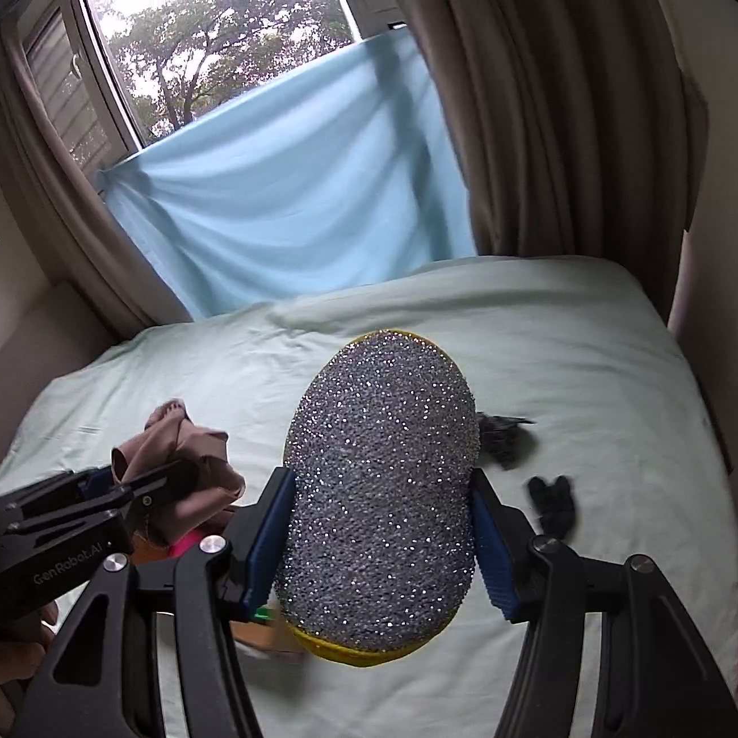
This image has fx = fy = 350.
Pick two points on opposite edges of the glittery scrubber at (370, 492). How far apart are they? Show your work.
Actual span ~ 5.5 cm
Opposite edges: (296, 488), (468, 499)
Apparent span = sqrt((468 - 296)**2 + (499 - 488)**2) = 172 px
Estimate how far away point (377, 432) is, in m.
0.110
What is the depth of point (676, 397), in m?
0.376
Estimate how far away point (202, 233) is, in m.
1.019
